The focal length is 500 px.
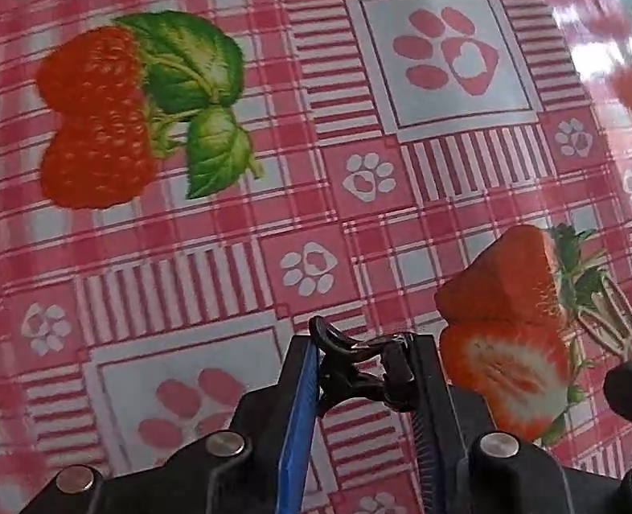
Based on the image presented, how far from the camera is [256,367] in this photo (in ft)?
0.546

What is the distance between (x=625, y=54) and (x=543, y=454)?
23.2cm

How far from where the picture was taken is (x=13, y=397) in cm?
15.2

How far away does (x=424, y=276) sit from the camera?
178 millimetres

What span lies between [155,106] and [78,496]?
0.141 metres

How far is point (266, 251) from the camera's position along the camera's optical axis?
17.2 centimetres

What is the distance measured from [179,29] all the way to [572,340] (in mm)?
203

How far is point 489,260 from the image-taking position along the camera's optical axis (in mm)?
181

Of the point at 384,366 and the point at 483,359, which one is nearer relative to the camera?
the point at 384,366

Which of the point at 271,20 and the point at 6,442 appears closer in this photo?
the point at 6,442

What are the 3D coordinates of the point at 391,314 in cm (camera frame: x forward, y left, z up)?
(17.5, -2.7, -2.1)

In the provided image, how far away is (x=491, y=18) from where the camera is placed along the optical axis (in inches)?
7.82

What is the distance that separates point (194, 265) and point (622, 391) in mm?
146

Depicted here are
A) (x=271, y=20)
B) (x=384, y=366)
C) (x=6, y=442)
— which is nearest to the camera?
(x=384, y=366)

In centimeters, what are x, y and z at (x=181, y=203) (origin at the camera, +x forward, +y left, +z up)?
(17.0, 4.8, 1.8)

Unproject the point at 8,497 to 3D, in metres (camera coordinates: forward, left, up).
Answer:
(0.147, 0.119, -0.093)

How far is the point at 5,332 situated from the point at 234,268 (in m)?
0.091

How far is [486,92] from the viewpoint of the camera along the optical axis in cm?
19.1

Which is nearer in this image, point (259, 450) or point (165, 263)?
point (259, 450)

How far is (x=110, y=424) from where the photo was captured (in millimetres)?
157

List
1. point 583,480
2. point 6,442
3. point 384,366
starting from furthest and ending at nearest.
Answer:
point 6,442
point 384,366
point 583,480

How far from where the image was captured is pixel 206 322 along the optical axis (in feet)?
0.545

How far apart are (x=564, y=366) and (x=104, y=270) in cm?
17.9
